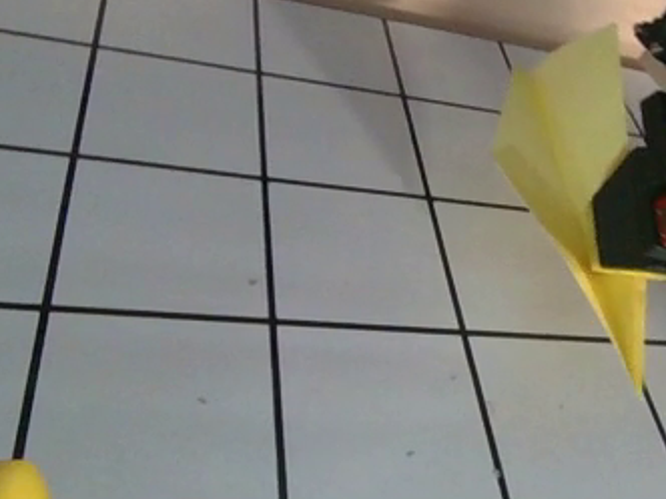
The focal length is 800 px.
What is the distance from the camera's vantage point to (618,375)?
0.416 meters

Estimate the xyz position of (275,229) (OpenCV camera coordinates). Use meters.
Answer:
(-0.029, -0.011, 0.428)

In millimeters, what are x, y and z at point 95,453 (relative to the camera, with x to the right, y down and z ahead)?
(-91, 79, 323)

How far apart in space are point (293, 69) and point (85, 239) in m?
0.202

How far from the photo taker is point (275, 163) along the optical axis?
0.464 meters

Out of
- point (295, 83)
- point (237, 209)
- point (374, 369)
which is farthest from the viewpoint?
point (295, 83)

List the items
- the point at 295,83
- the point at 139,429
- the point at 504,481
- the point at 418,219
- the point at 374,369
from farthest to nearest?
the point at 295,83, the point at 418,219, the point at 374,369, the point at 504,481, the point at 139,429

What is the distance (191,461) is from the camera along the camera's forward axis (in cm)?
33.0

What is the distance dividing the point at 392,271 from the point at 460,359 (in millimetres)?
62

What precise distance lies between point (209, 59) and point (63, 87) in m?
0.095

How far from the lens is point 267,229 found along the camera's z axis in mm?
427

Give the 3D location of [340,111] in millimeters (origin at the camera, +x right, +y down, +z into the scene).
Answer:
(5, -90, 514)

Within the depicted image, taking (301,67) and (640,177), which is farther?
(301,67)

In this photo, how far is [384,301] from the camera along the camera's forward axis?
0.413m

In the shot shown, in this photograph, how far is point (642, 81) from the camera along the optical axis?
655 mm

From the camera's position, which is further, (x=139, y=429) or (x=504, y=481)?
(x=504, y=481)

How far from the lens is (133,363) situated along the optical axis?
355 mm

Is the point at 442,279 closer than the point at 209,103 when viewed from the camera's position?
Yes

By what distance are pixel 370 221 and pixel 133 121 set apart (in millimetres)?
144

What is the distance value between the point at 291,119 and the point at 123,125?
10.0 cm

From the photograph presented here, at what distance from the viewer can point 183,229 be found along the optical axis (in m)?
0.413

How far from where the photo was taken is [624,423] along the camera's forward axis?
0.396m

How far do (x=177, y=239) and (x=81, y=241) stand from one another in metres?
0.044
